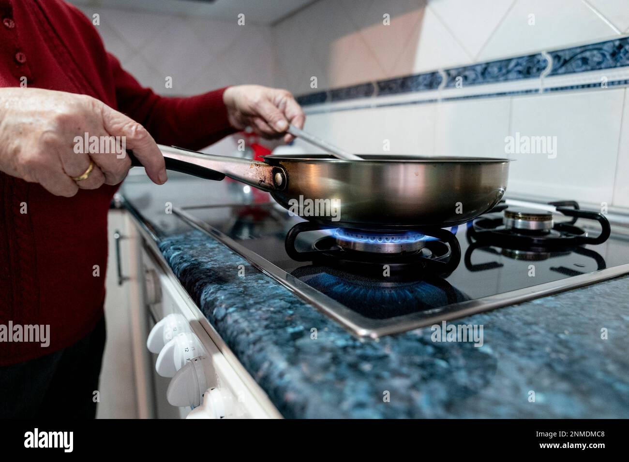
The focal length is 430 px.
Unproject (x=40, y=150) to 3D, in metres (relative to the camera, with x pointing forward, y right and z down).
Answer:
(0.37, -0.24, -0.07)

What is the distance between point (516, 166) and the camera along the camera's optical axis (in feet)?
2.93

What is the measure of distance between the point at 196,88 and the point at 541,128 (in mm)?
1393

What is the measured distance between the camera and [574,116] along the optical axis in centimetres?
77

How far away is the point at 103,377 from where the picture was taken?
1.08m

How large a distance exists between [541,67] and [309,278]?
667 mm

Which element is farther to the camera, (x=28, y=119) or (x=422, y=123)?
(x=422, y=123)

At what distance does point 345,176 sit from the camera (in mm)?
413

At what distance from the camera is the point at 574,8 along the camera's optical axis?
0.74 meters

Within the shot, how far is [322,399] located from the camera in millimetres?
238

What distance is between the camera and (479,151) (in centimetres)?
94

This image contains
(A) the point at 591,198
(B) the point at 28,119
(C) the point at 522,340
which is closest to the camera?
(C) the point at 522,340

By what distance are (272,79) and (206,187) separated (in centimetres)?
79

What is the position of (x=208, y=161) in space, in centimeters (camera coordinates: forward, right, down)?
(44, -11, -7)

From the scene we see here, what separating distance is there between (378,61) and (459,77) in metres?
0.33

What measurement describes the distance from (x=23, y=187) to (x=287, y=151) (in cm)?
76

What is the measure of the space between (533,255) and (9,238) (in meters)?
0.68

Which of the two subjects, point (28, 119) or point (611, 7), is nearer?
point (28, 119)

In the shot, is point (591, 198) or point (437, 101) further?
point (437, 101)

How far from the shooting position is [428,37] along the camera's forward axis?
1.03m

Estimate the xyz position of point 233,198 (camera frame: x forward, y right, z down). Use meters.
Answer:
(1.12, -0.21, -0.08)

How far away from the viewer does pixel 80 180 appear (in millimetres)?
417

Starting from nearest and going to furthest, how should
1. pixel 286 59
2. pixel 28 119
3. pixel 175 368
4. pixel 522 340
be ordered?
pixel 522 340 < pixel 28 119 < pixel 175 368 < pixel 286 59
